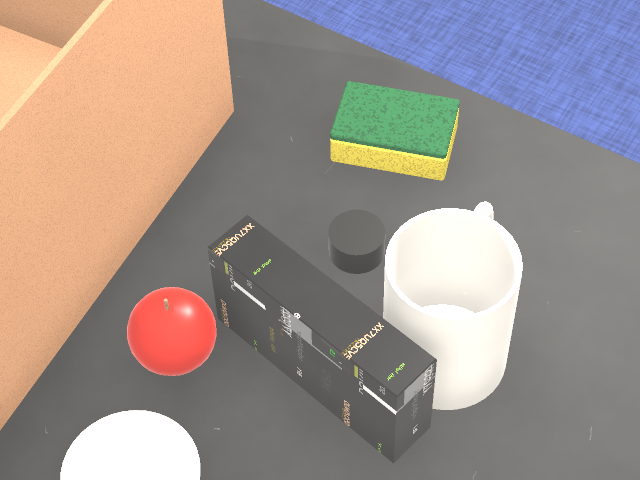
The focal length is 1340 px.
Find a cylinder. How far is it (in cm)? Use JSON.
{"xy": [356, 241], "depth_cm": 95.0}
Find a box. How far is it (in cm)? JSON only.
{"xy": [323, 337], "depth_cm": 82.7}
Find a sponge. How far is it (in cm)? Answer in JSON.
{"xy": [394, 130], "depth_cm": 100.0}
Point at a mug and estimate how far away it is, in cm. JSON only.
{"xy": [455, 283], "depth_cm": 91.7}
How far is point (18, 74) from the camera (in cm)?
108.2
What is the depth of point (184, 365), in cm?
88.4
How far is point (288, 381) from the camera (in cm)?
90.9
